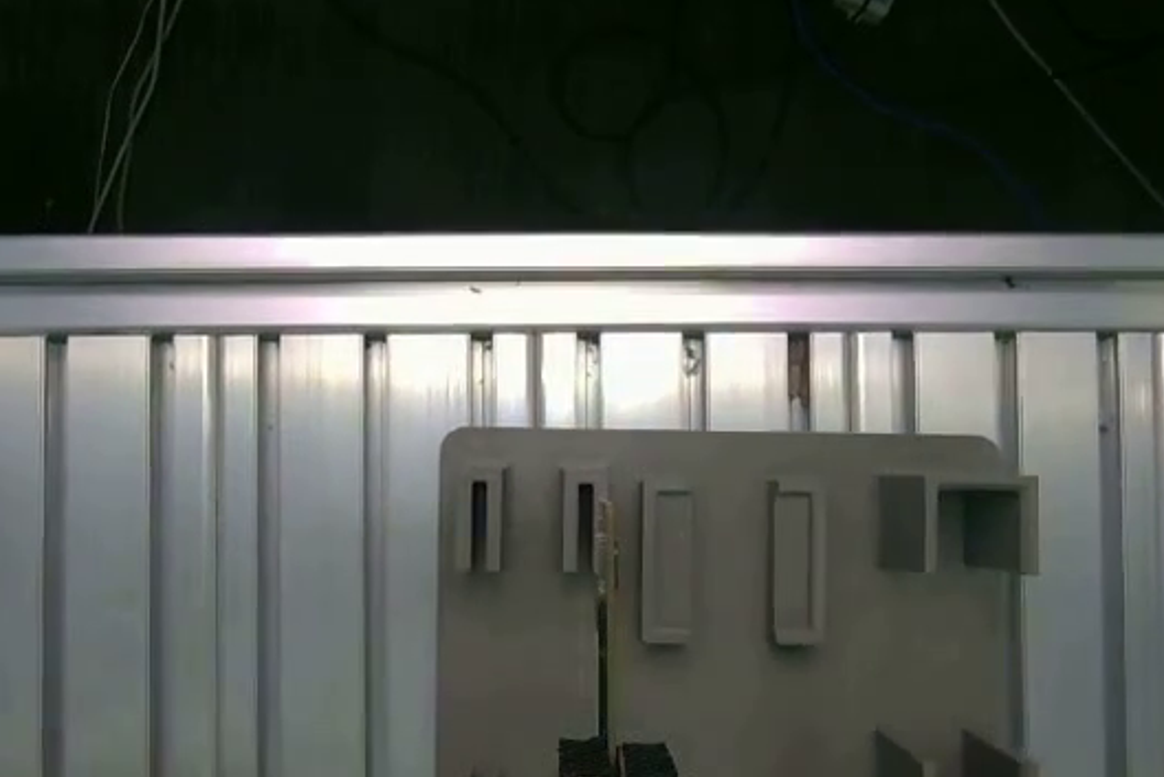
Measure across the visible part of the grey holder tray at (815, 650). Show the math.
Real span ~ 21.5 cm
Edge pixels: (441, 642), (1013, 651)
Span in the image = sqrt((1013 - 441)**2 + (651 - 642)**2) = 572 px
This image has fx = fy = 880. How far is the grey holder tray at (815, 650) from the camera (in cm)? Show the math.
Distance from the camera = focal length * real span / span in the image = 880 * 21.5 / 572 = 33.1 cm
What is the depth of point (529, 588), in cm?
31.7
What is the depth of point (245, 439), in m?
0.325
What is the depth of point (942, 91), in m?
1.171
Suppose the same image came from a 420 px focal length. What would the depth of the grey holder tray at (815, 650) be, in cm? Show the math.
Distance from the camera = focal length * real span / span in the image = 420 * 21.5 / 572 = 15.8 cm
